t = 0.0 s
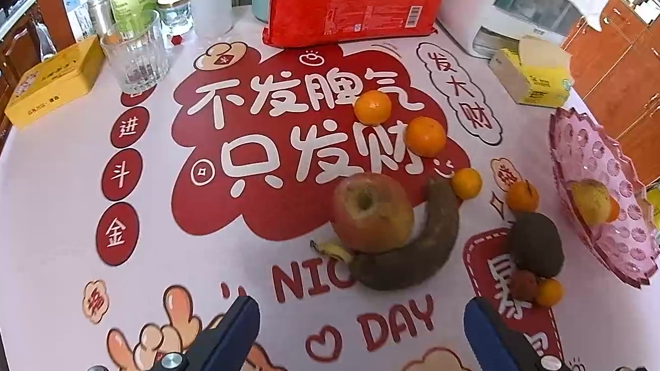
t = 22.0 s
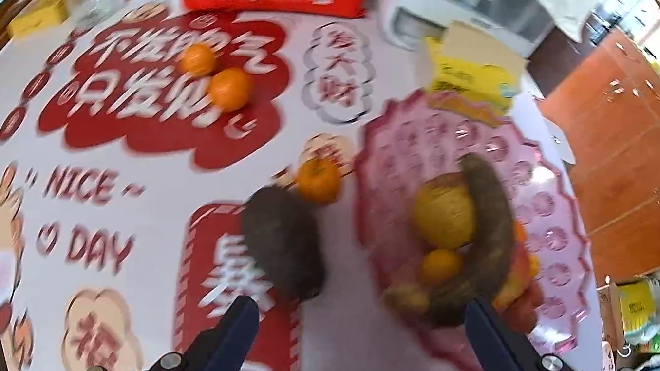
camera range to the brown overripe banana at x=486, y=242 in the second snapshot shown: 7.7 in
